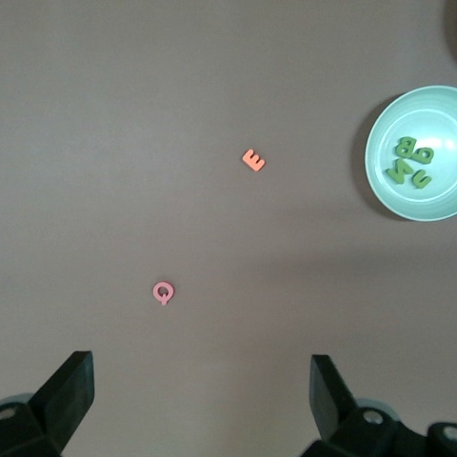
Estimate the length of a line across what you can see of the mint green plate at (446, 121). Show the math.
Actual span ≈ 19.8 cm
Opposite edges: (432, 86), (432, 220)
Span in pixels = 220 − 86 = 134 px
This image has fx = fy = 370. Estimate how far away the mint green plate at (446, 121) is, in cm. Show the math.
Distance = focal length × actual span ÷ span in pixels = 370 × 19.8 ÷ 134 = 54.7 cm
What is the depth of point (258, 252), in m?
0.60
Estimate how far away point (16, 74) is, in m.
0.56
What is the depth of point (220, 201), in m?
0.59
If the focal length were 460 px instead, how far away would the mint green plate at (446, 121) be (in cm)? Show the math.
Distance = focal length × actual span ÷ span in pixels = 460 × 19.8 ÷ 134 = 68.0 cm
